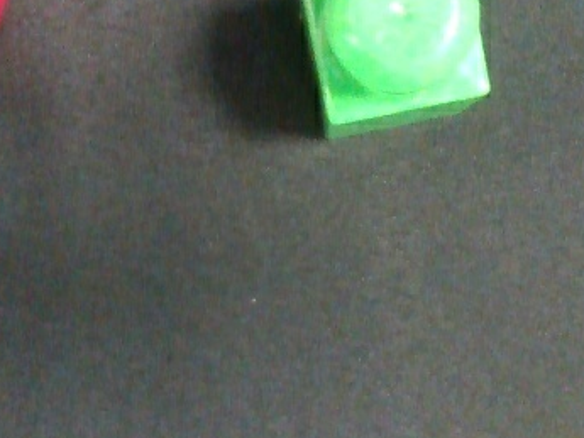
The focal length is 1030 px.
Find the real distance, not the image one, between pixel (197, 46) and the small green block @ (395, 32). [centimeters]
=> 7.0 centimeters
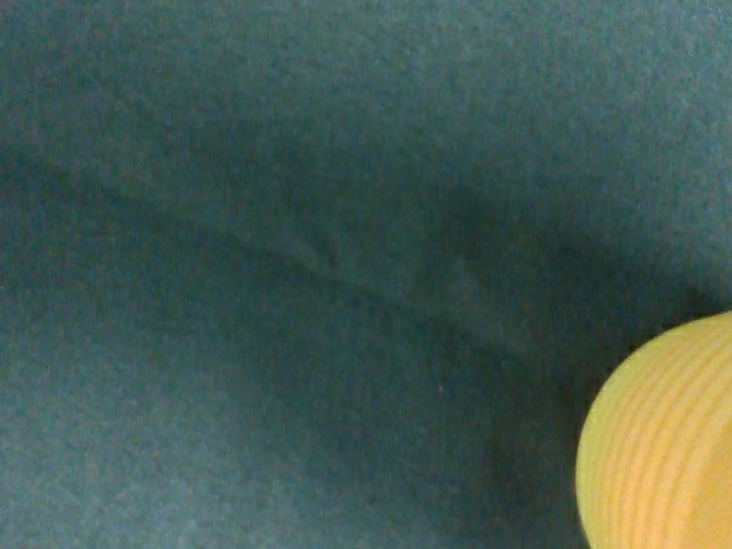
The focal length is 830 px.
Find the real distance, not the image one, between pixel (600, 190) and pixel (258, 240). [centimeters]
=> 6.6 centimeters
